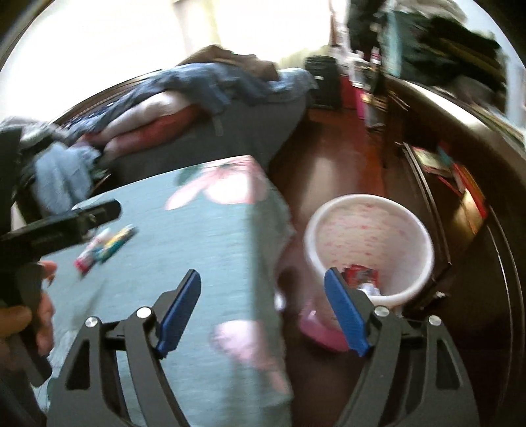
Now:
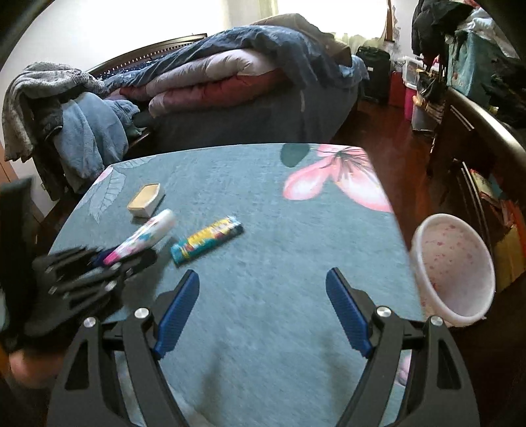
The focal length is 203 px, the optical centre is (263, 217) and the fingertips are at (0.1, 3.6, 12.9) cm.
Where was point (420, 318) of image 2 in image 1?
[244, 288]
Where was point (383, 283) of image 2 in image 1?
[214, 260]
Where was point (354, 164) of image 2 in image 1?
[230, 171]
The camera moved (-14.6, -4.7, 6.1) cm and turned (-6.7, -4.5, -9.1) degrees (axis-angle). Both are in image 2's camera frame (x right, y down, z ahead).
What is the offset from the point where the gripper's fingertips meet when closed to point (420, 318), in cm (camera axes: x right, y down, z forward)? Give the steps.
Match in image 1: (244, 288)
Lens distortion: too large to triangulate
Depth ~ 12.0 cm
Right of the camera ~ 13.7 cm
Down from the camera ~ 8.8 cm
Offset = (right, down, depth) - fingertips = (13.7, 8.8, 12.0) - (0.1, 3.6, 12.9) = (13.6, 5.2, -0.9) cm
Between the fingers? no
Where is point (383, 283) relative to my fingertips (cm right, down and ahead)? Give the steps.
Match in image 1: (214, 260)
Lens distortion: too large to triangulate
Depth ~ 15.2 cm
Right of the camera ~ 10.7 cm
Down from the camera ~ 5.9 cm
Offset = (right, down, depth) - fingertips = (10.7, 5.9, 15.2) - (0.1, 3.6, 12.9) = (10.6, 2.3, 2.3) cm
Between the fingers? no
